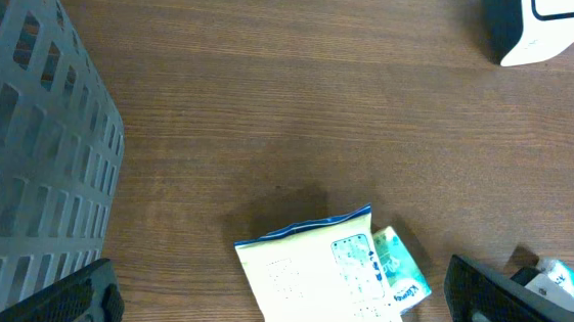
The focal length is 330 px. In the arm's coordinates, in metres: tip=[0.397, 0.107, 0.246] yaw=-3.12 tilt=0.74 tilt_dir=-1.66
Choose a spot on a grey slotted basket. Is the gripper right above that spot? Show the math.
Grey slotted basket: pixel (40, 125)
Spot straight below the gripper: (259, 261)
Gap right in the image ≈ -0.130 m
Gap up in the image ≈ 0.076 m
Image right, in the arm's axes = (cos(yaw), sin(yaw)) = (cos(-3.12), sin(-3.12)) = (-1.000, -0.022)
Image up, in the arm's axes = (-sin(yaw), cos(yaw)) = (0.022, -1.000)
Move = gap right × image right + gap up × image up = -0.130 × (-1.000, -0.022) + 0.076 × (0.022, -1.000) = (0.132, -0.073) m
Target = tip + move = (0.397, 0.107) + (0.132, -0.073) = (0.529, 0.034) m
Length of the move = √(0.132² + (-0.073)²) = 0.151 m
Lined up (within 0.02 m)? 0.151 ≥ 0.02, so no
